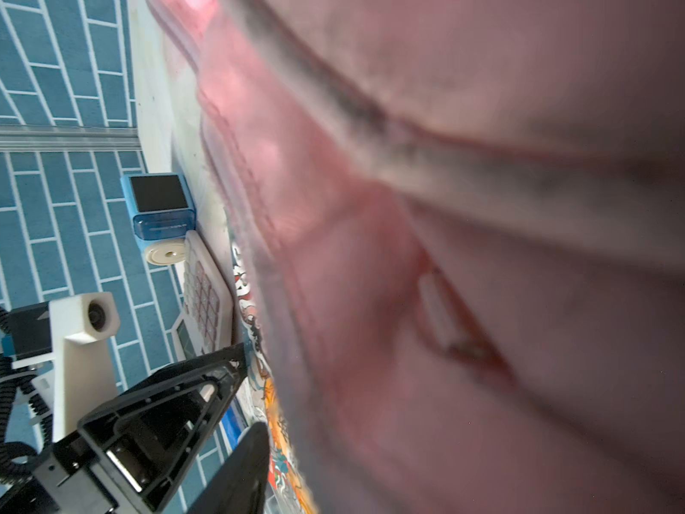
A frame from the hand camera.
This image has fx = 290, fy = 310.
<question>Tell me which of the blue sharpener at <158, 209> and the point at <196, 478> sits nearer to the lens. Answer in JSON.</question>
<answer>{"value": "blue sharpener at <158, 209>"}</answer>
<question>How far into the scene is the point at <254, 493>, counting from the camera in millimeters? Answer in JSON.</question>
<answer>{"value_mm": 76}</answer>
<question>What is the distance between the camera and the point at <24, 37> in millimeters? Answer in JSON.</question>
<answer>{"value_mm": 410}</answer>
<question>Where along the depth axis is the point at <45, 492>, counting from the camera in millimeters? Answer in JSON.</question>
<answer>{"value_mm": 166}</answer>
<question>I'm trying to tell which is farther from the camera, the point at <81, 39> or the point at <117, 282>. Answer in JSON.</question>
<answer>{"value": "point at <117, 282>"}</answer>
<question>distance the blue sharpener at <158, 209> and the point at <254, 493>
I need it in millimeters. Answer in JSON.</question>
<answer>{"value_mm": 293}</answer>
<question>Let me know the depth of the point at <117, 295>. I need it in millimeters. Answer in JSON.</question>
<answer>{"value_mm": 579}</answer>
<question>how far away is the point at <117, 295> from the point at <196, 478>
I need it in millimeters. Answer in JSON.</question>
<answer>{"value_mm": 375}</answer>
